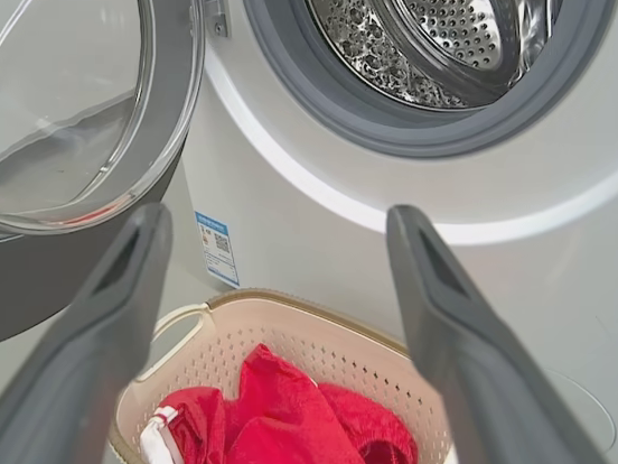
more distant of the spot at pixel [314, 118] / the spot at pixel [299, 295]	spot at pixel [299, 295]
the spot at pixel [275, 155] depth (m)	0.575
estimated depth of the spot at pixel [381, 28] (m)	0.480
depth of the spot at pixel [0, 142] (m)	0.335
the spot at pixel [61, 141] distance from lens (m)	0.371
